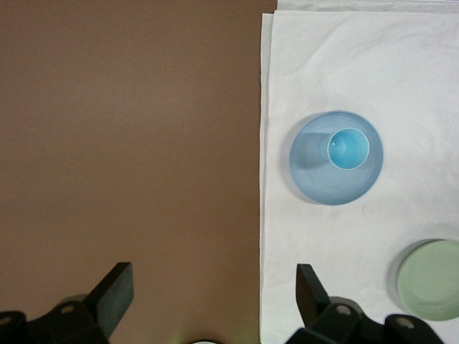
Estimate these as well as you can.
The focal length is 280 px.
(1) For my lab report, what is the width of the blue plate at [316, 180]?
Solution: 19.9 centimetres
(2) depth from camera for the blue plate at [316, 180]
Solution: 59.8 centimetres
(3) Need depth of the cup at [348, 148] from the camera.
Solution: 55.9 centimetres
